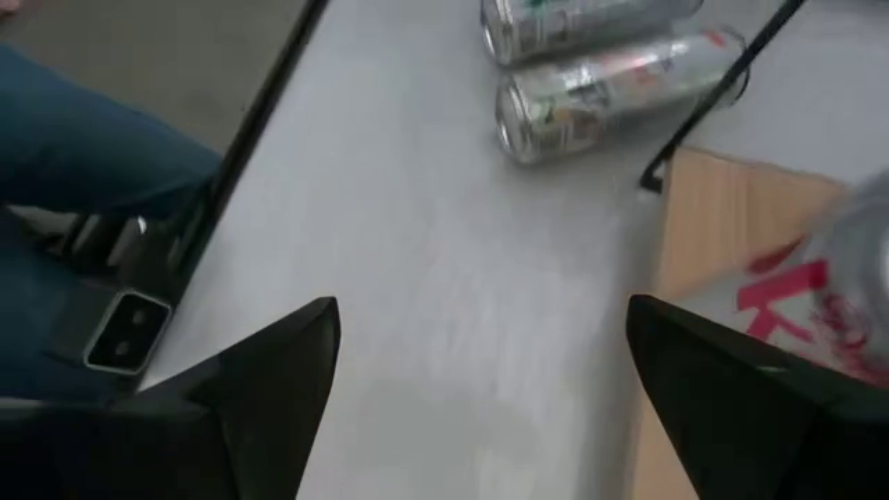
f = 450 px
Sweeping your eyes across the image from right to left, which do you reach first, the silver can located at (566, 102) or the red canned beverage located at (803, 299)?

the red canned beverage

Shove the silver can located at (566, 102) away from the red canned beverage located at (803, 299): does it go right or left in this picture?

left

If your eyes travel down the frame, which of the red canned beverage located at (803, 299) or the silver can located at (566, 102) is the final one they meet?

the red canned beverage

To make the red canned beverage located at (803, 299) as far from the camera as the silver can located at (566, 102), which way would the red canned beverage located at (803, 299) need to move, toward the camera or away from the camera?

away from the camera

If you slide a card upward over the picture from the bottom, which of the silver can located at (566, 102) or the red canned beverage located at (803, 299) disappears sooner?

the red canned beverage

